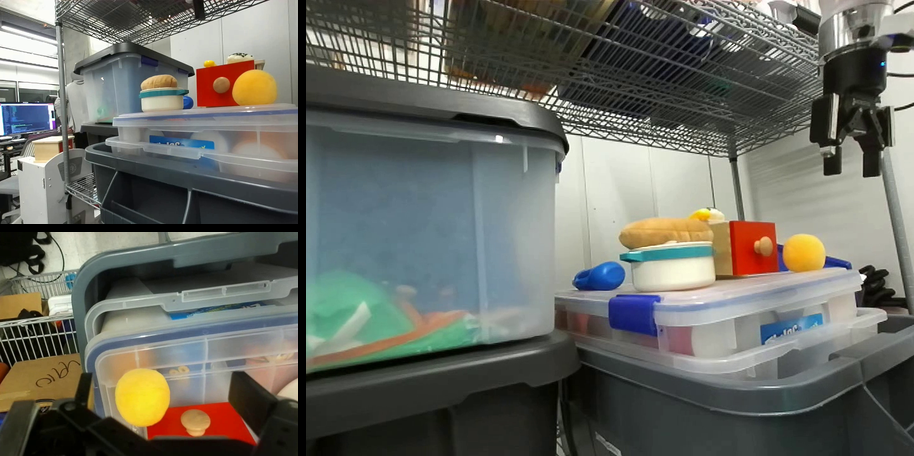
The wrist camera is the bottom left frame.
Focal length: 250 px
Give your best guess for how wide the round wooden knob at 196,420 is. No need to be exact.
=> Probably around 3 cm.
